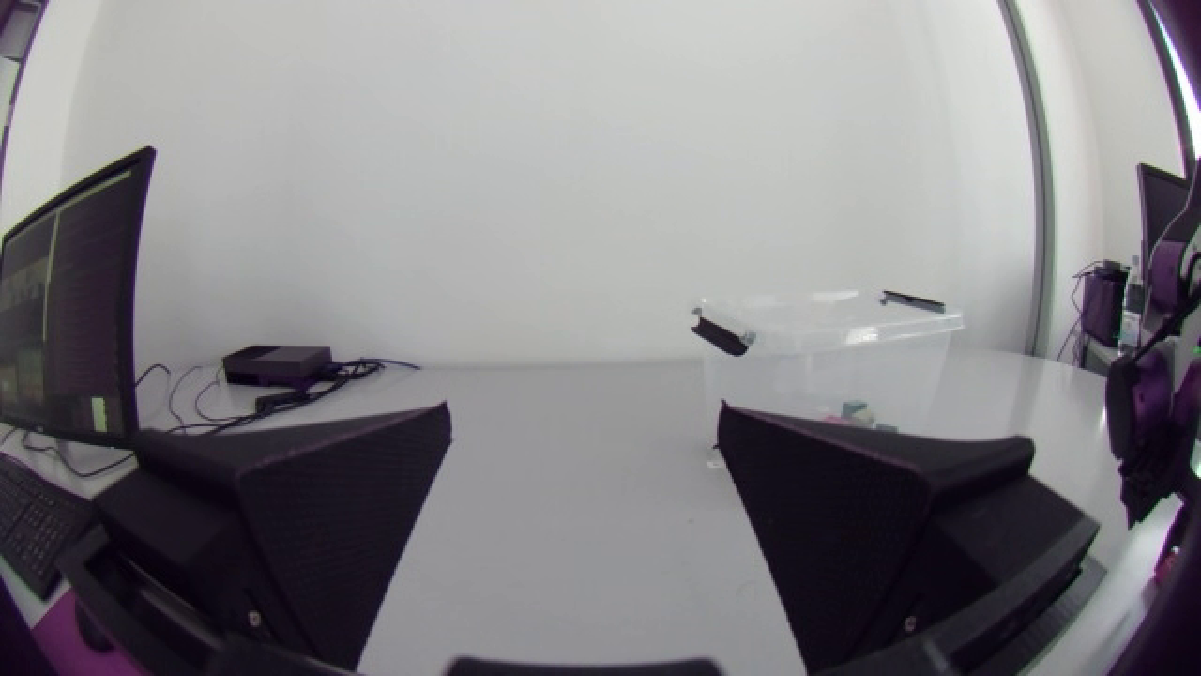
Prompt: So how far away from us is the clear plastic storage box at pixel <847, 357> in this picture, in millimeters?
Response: Somewhere near 294 mm.

